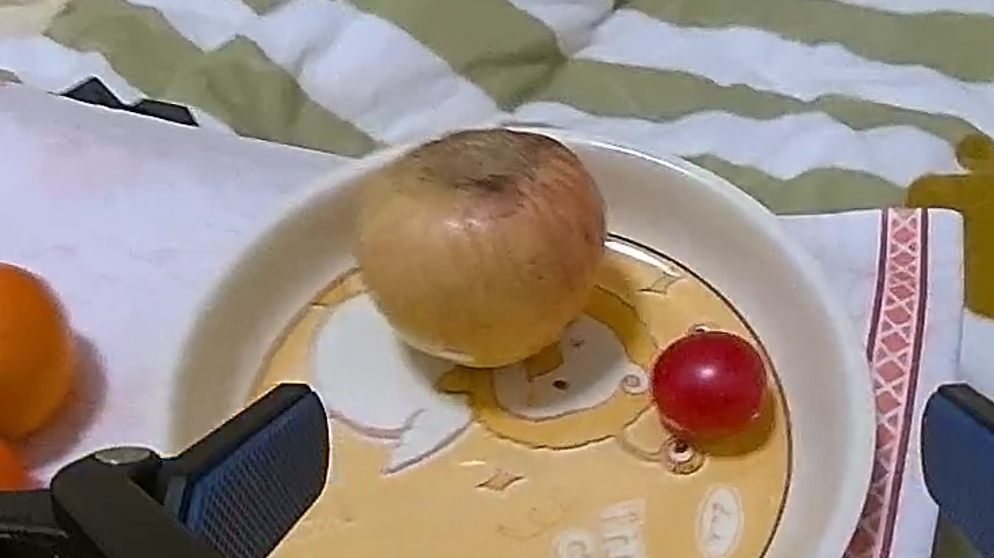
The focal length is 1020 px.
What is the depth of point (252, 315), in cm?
29.9
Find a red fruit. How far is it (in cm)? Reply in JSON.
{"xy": [712, 378], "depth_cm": 27.7}
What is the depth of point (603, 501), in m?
0.273
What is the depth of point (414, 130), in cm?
65.3
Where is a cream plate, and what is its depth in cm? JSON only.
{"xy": [434, 434], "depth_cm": 28.8}
